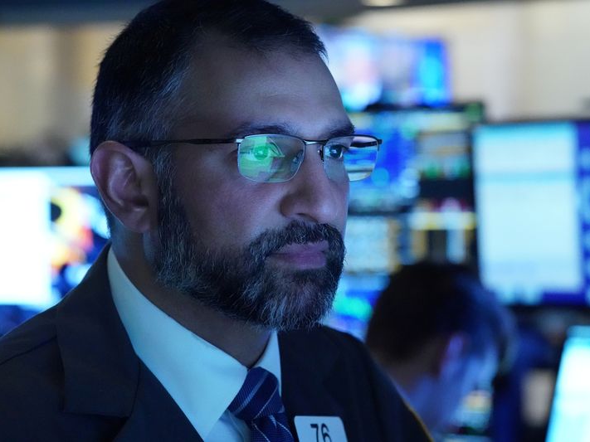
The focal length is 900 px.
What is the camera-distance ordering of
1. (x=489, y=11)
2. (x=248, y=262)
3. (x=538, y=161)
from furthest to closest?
(x=489, y=11) → (x=538, y=161) → (x=248, y=262)

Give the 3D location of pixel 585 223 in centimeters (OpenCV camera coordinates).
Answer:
(85, 1, 264)

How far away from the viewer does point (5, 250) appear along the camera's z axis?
2.95m

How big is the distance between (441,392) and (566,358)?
1.18 ft

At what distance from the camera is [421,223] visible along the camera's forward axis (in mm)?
2871

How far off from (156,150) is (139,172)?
43 mm

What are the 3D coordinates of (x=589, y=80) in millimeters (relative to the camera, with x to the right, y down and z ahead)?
(1425, -682, 4354)

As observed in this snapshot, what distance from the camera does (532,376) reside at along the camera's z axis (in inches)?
108

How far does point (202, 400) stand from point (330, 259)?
24 centimetres

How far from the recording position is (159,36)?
1209mm

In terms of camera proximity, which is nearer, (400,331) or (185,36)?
(185,36)

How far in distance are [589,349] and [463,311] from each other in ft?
1.25

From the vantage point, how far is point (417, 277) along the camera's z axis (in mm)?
2243

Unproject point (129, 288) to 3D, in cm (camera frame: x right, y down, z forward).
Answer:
(-22, 9, 120)

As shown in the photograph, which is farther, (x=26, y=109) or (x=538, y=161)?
(x=26, y=109)

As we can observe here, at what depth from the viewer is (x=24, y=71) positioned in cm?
484

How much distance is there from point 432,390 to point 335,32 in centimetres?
254

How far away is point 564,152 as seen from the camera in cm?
268

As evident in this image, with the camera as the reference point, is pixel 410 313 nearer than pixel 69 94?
Yes

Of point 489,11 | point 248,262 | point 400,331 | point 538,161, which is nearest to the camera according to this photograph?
point 248,262

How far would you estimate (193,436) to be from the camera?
1.12m

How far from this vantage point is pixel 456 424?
111 inches

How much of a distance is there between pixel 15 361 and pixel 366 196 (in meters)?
1.93
